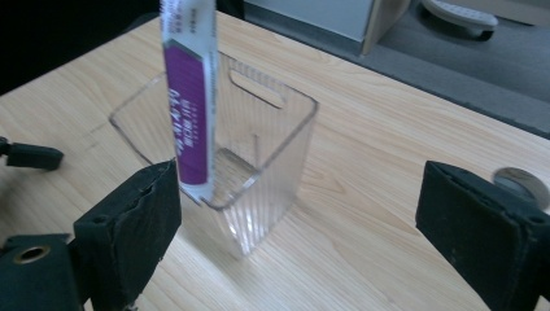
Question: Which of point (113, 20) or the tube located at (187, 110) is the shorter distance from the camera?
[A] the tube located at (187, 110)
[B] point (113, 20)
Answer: [A] the tube located at (187, 110)

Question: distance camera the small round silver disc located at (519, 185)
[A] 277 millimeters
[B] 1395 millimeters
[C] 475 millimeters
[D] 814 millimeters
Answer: [A] 277 millimeters

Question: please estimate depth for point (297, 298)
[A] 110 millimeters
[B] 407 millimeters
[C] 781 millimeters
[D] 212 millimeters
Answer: [D] 212 millimeters

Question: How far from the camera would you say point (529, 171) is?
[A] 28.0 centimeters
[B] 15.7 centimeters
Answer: [A] 28.0 centimeters

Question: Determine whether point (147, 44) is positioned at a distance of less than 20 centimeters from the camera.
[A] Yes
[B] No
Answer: [B] No

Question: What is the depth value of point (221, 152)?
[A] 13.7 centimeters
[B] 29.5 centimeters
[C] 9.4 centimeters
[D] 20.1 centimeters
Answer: [B] 29.5 centimeters

